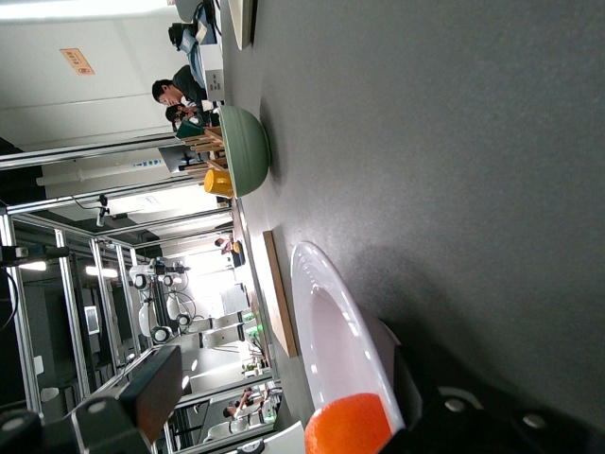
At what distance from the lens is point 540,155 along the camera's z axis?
0.296 ft

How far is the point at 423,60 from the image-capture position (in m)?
0.128

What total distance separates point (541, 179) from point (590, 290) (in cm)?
2.9

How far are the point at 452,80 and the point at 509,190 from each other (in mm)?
40

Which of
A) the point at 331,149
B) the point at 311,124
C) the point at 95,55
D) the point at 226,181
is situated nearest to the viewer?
the point at 331,149

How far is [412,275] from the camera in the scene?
0.168 meters

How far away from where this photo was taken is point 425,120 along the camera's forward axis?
0.441 feet

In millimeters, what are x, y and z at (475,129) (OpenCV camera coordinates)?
(51, -30, 111)

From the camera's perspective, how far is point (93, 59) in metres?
3.345

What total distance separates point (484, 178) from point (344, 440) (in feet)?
0.472

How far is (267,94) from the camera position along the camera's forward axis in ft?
1.420

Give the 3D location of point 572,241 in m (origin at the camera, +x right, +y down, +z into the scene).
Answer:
(0.063, 0.003, 0.086)

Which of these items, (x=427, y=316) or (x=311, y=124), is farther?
(x=311, y=124)

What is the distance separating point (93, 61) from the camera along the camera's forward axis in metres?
3.370

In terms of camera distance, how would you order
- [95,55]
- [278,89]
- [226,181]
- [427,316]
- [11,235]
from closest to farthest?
1. [427,316]
2. [278,89]
3. [226,181]
4. [11,235]
5. [95,55]

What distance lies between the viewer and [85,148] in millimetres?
1339

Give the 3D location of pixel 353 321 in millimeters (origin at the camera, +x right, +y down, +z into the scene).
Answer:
(20, 39, 153)

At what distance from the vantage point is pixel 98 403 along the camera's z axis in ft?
0.353

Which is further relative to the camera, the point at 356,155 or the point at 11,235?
the point at 11,235

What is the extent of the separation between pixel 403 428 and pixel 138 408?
0.268 feet

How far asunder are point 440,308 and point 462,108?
80 mm

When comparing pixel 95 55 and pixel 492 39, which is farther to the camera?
pixel 95 55

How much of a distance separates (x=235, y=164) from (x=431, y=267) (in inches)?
14.41
